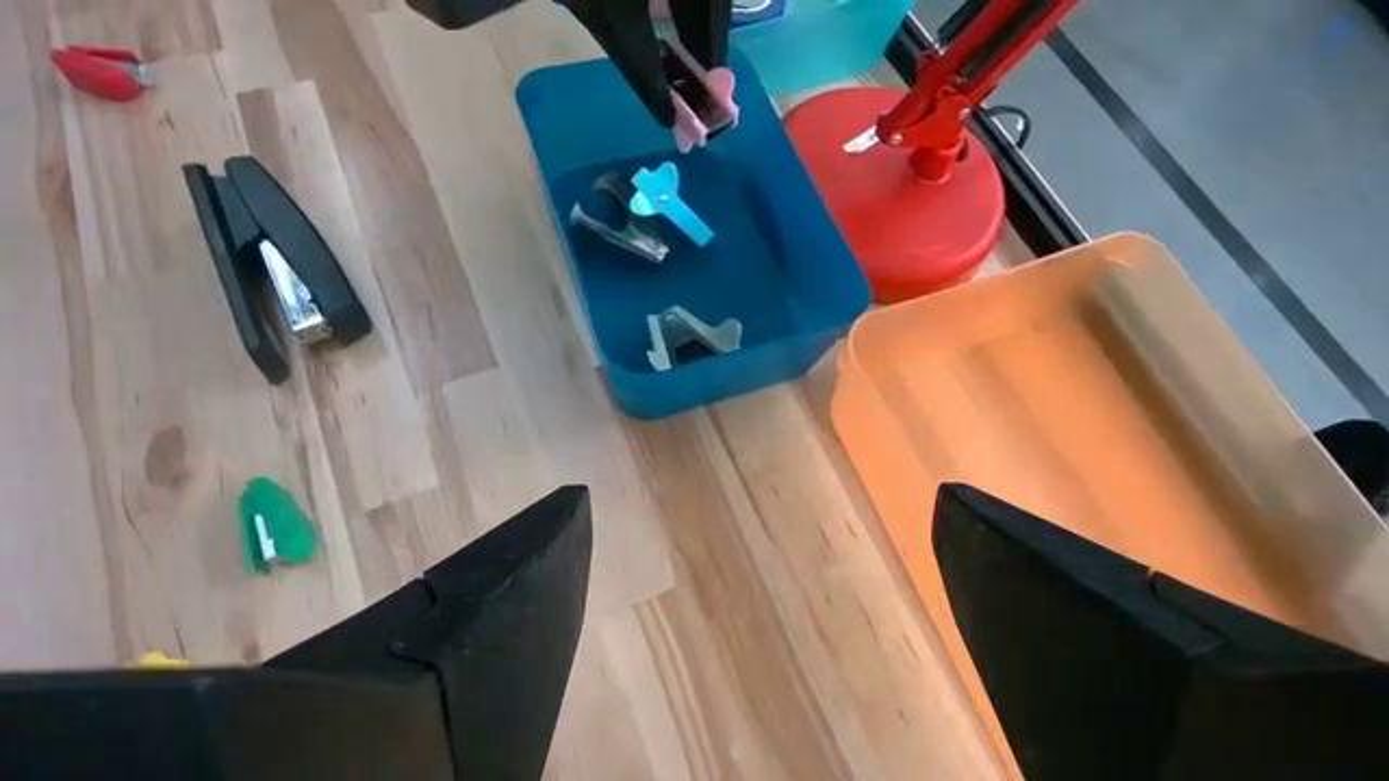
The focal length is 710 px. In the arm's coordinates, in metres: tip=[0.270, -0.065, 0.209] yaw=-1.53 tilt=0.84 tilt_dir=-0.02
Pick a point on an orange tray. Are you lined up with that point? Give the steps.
Orange tray: at (1058, 387)
Spot straight below the gripper: (697, 670)
Offset right in the image: about 0.197 m
Offset up in the image: about 0.147 m
Image right, in the arm's axes = (cos(yaw), sin(yaw)) = (cos(-1.53), sin(-1.53)) = (0.041, -0.999)
Image up, in the arm's axes = (-sin(yaw), cos(yaw)) = (0.999, 0.041)
Move = offset right * image right + offset up * image up = 0.197 * (0.041, -0.999) + 0.147 * (0.999, 0.041) = (0.155, -0.191) m
Goal = tip + move = (0.270, -0.065) + (0.155, -0.191) = (0.425, -0.256) m
Distance to move = sqrt(0.155^2 + (-0.191)^2) = 0.246 m
Lined up (within 0.02 m)? 0.246 >= 0.02, so no
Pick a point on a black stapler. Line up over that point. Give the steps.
Black stapler: at (272, 257)
Spot straight below the gripper: (697, 670)
Offset right in the image: about -0.215 m
Offset up in the image: about 0.184 m
Image right, in the arm's axes = (cos(yaw), sin(yaw)) = (cos(-1.53), sin(-1.53)) = (0.041, -0.999)
Image up, in the arm's axes = (-sin(yaw), cos(yaw)) = (0.999, 0.041)
Move = offset right * image right + offset up * image up = -0.215 * (0.041, -0.999) + 0.184 * (0.999, 0.041) = (0.175, 0.222) m
Goal = tip + move = (0.270, -0.065) + (0.175, 0.222) = (0.445, 0.157) m
Distance to move = sqrt(0.175^2 + 0.222^2) = 0.283 m
Lined up before moving (within 0.02 m)? 0.283 >= 0.02, so no
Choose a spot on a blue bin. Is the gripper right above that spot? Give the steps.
Blue bin: at (773, 278)
Spot straight below the gripper: (697, 670)
Offset right in the image: about 0.040 m
Offset up in the image: about 0.206 m
Image right, in the arm's axes = (cos(yaw), sin(yaw)) = (cos(-1.53), sin(-1.53)) = (0.041, -0.999)
Image up, in the arm's axes = (-sin(yaw), cos(yaw)) = (0.999, 0.041)
Move = offset right * image right + offset up * image up = 0.040 * (0.041, -0.999) + 0.206 * (0.999, 0.041) = (0.207, -0.032) m
Goal = tip + move = (0.270, -0.065) + (0.207, -0.032) = (0.477, -0.097) m
Distance to move = sqrt(0.207^2 + (-0.032)^2) = 0.209 m
Lined up (within 0.02 m)? 0.209 >= 0.02, so no
